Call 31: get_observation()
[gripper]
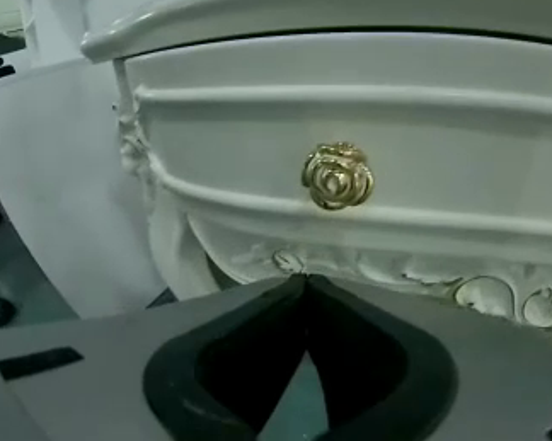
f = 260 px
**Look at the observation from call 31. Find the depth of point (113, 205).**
It's about 63.2 centimeters away.

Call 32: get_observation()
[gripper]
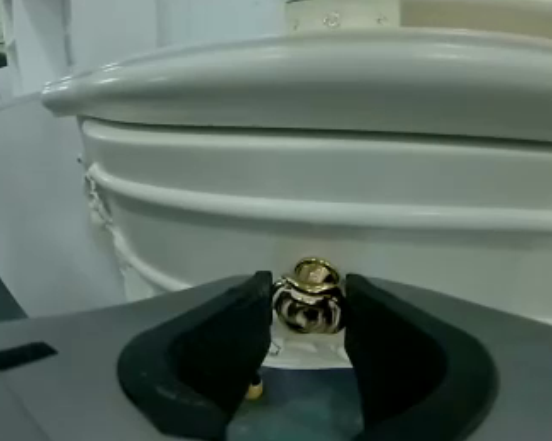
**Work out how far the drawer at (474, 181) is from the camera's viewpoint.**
It's roughly 8.0 centimeters from the lens.

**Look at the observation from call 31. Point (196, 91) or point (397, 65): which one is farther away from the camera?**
Looks like point (196, 91).

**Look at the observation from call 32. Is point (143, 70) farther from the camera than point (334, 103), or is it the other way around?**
Probably point (143, 70).

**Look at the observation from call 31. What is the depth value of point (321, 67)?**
About 10.7 centimeters.

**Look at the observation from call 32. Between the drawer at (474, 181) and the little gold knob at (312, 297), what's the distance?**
It's about 7.8 centimeters.

